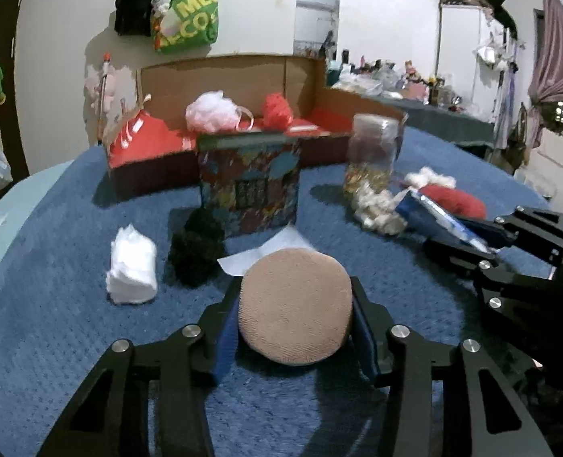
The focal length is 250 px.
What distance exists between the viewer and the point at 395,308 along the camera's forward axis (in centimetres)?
12.3

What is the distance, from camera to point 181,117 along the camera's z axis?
0.405 m

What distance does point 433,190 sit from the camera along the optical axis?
192 mm

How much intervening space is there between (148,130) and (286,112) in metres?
0.234

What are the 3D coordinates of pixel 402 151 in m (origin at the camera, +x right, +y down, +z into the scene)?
(0.197, -0.125, 0.357)

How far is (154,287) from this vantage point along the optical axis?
0.120m

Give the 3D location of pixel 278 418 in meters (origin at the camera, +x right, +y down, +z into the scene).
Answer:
(-0.002, 0.076, 0.078)

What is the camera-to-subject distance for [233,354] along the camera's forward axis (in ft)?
0.286

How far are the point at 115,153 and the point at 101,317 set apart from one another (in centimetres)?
16.2

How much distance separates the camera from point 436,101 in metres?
1.153

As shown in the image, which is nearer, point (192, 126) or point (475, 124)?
point (192, 126)

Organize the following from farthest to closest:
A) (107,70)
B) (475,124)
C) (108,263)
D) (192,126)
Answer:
1. (475,124)
2. (107,70)
3. (192,126)
4. (108,263)

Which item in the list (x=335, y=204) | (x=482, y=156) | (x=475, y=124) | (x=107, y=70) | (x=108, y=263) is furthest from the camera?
(x=482, y=156)

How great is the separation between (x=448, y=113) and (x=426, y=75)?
0.883 m

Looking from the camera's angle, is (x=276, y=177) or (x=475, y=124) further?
(x=475, y=124)

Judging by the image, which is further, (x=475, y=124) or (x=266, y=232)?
(x=475, y=124)

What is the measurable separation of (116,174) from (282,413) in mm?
229

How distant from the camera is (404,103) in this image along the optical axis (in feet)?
2.969

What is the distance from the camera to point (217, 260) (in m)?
0.135

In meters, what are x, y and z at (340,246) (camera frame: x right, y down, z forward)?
(0.040, 0.013, 0.168)

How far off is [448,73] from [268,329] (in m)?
2.264

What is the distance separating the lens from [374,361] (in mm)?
66

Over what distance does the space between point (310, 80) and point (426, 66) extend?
5.943ft
